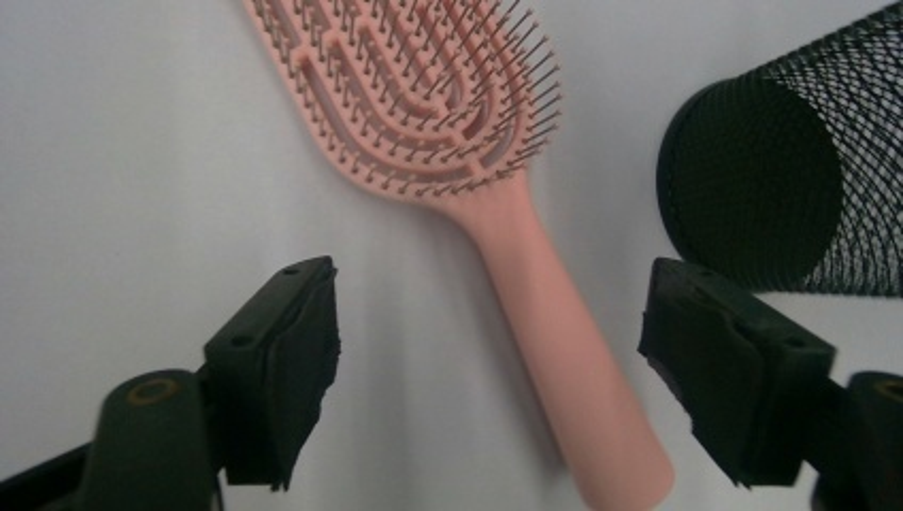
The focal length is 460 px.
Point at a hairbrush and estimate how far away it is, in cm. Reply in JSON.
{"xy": [418, 77], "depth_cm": 13.5}
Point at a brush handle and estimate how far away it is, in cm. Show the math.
Position in the image: (616, 458)
Edge pixels: (527, 366), (597, 330)
Size in the image = √((597 - 527)² + (366 - 330)²) = 79 px
True size ≈ 2.3 cm
Distance from the camera = focal length · true size / size in the image = 460 · 2.3 / 79 = 13.4 cm
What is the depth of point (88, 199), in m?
0.126
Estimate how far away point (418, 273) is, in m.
0.147
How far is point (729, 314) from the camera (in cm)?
7.8
